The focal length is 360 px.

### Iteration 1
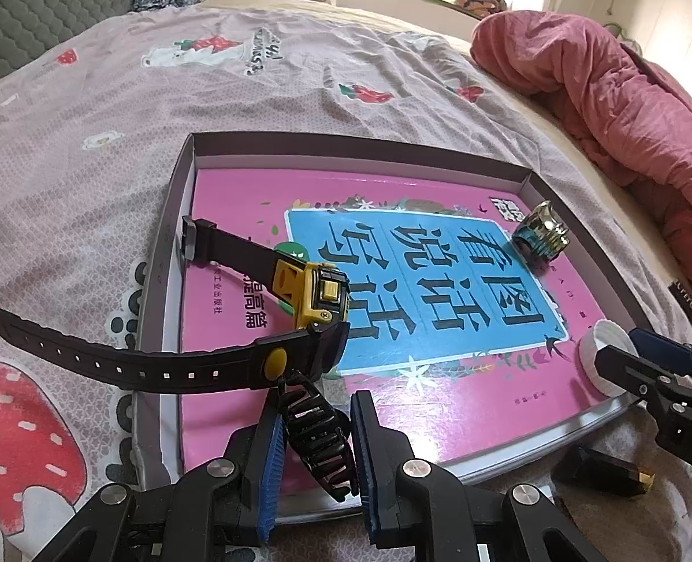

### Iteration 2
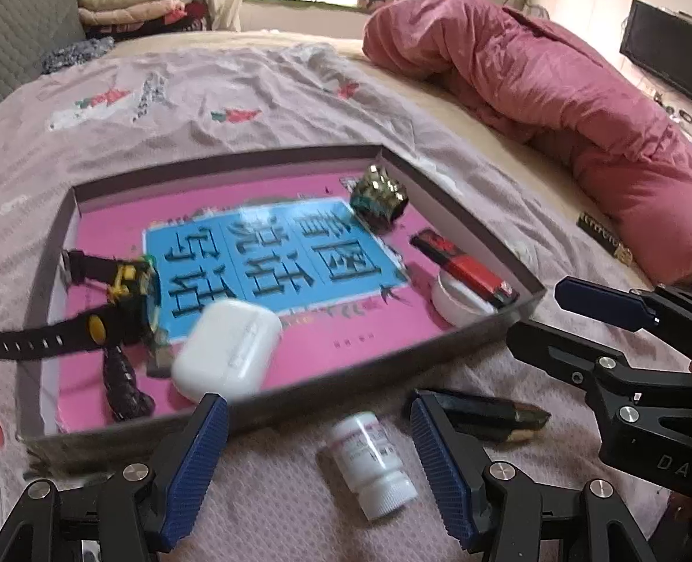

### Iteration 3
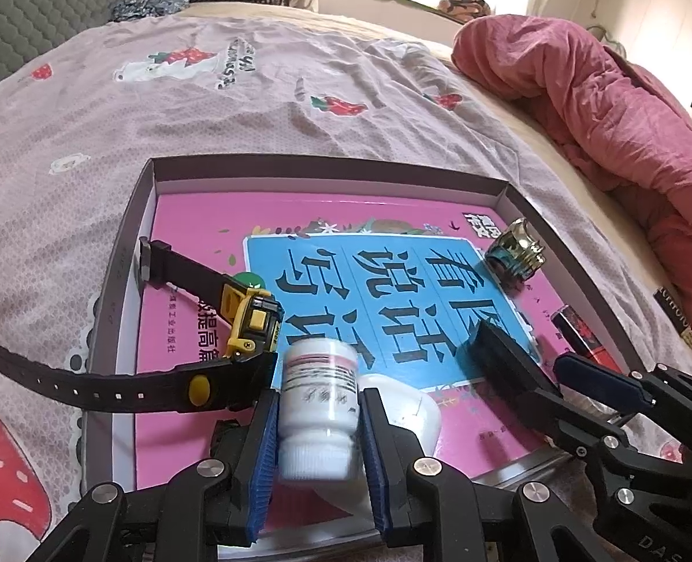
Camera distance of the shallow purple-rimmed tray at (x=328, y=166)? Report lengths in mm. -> 249mm
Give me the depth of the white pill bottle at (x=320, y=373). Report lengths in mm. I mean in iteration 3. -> 103mm
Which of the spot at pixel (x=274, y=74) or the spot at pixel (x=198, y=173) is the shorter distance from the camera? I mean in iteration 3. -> the spot at pixel (x=198, y=173)
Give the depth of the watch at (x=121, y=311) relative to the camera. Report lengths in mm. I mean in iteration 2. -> 138mm
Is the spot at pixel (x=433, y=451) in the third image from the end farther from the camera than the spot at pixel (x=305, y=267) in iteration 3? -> no
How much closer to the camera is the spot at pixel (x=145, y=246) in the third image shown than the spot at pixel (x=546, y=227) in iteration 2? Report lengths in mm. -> 207mm
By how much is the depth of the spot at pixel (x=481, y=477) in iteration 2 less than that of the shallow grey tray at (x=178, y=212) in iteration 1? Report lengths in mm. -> 103mm
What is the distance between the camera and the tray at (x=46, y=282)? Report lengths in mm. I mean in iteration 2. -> 160mm
